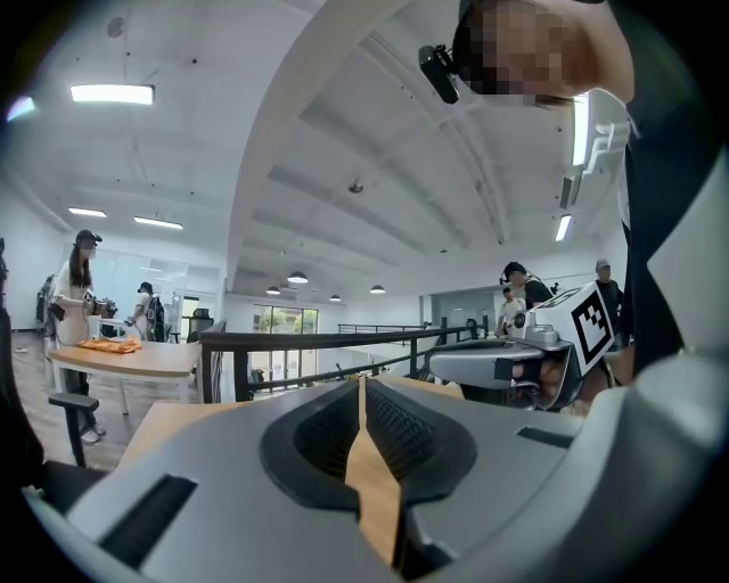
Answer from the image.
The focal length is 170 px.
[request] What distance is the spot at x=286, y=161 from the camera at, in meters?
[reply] It's 2.607 meters away.
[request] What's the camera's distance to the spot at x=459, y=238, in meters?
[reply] About 5.185 meters.
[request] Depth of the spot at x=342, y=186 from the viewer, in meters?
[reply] It's roughly 3.399 meters from the lens.
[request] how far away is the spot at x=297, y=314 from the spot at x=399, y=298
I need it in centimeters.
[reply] Straight line: 464.6 centimeters.
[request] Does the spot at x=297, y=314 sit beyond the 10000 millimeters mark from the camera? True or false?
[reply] false
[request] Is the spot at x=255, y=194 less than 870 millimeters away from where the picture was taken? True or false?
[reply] false
